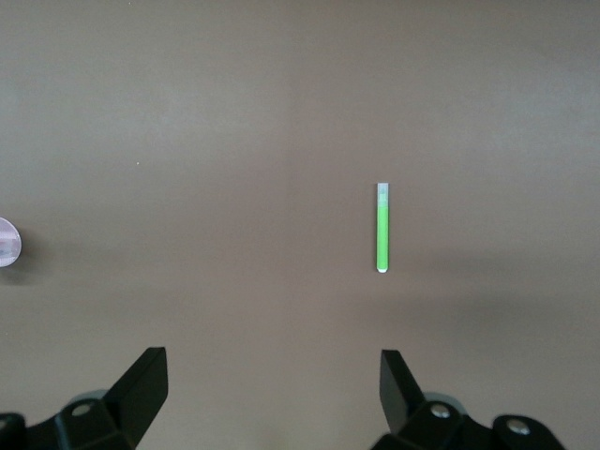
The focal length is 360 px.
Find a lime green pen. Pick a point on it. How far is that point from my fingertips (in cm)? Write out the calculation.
Where the fingertips would meet: pixel (278, 358), depth ≈ 16.4 cm
Lime green pen: pixel (382, 187), depth ≈ 53.0 cm
Ahead = object depth − fingertip depth = 53.0 − 16.4 = 36.6 cm
Right of the fingertips ≈ 12.7 cm
Down from the fingertips ≈ -11.7 cm
Straight-line distance = √(ahead² + right² + down²) = √(36.6² + 12.7² + (-11.7)²) = 40.5 cm
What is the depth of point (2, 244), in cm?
54.9
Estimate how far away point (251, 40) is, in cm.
51.0
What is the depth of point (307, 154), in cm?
53.0
